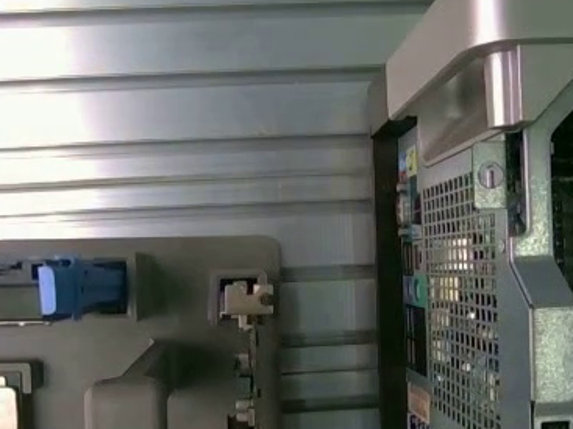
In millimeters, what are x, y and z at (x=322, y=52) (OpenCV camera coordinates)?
(21, -96, 383)

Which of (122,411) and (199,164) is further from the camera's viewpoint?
(199,164)

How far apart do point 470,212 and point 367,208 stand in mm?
121

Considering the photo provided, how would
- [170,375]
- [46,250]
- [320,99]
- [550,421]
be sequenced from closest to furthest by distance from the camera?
[550,421] < [170,375] < [46,250] < [320,99]

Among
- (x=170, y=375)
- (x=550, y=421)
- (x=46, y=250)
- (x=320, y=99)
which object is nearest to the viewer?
(x=550, y=421)

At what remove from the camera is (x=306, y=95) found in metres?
0.380

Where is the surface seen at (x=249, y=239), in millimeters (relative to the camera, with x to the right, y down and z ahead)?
(-23, 15, 367)

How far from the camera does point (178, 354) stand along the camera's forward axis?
356 millimetres

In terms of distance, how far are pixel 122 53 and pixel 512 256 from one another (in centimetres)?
25.8

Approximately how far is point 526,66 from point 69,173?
25.9cm

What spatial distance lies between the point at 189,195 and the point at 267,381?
0.121 m

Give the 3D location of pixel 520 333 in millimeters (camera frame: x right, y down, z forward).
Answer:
(81, 41, 214)

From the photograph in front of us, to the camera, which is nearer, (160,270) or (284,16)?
(160,270)

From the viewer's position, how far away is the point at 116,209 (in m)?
0.367

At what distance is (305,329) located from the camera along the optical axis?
1.214ft

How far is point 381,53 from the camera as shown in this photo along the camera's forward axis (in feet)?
1.263

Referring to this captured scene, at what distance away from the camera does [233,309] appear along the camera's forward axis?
0.798 feet

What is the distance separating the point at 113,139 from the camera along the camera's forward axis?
0.370m

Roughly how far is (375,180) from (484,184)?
139mm

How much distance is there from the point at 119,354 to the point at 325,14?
0.238 metres

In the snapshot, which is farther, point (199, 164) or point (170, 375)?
point (199, 164)

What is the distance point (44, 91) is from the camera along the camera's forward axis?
36.9 centimetres

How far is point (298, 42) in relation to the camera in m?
0.382
